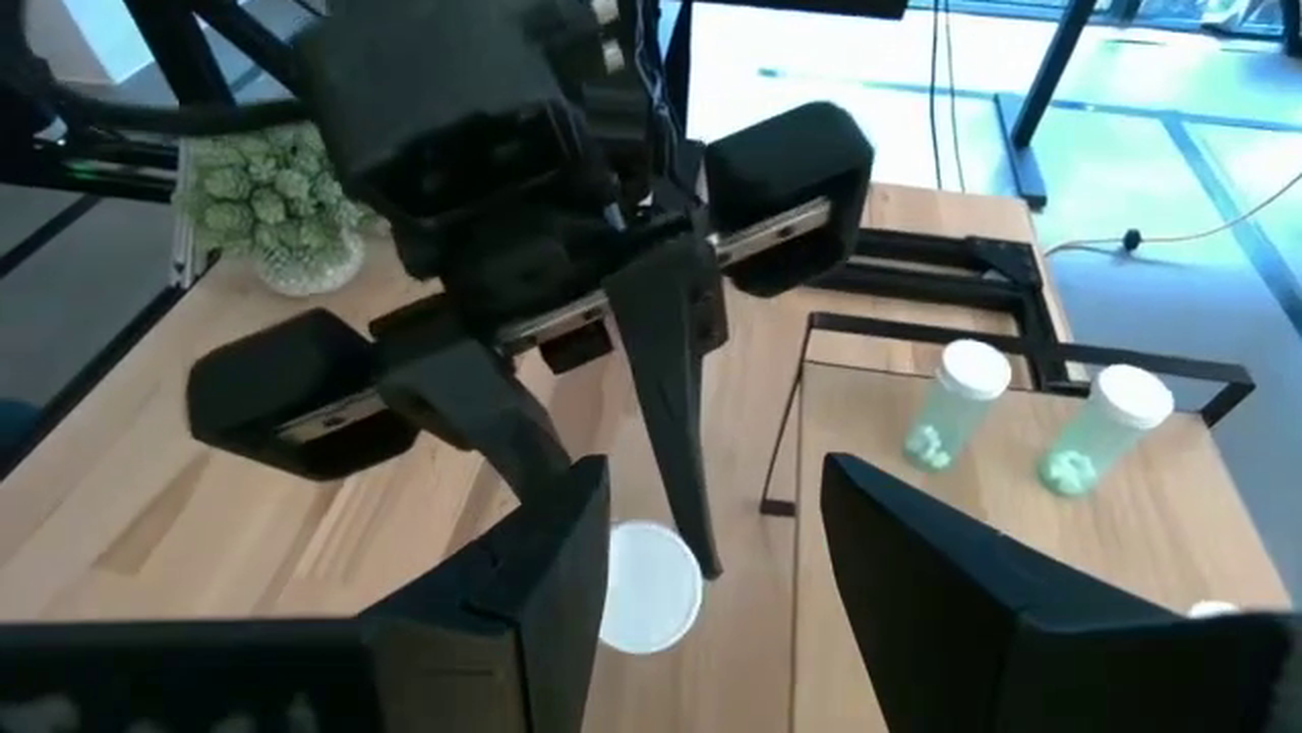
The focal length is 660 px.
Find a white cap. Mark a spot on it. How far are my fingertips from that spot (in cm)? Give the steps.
Where the fingertips would meet: pixel (726, 478), depth ~ 10.9 cm
White cap: pixel (973, 373), depth ~ 25.7 cm
Forward = object depth - fingertip depth = 25.7 - 10.9 = 14.8 cm
Right of the fingertips ~ 11.1 cm
Down from the fingertips ~ -1.6 cm
Total distance = sqrt(forward**2 + right**2 + down**2) = sqrt(14.8**2 + 11.1**2 + (-1.6)**2) = 18.6 cm
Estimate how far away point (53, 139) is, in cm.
66.3
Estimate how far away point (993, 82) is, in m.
2.790
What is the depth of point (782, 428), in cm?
49.0
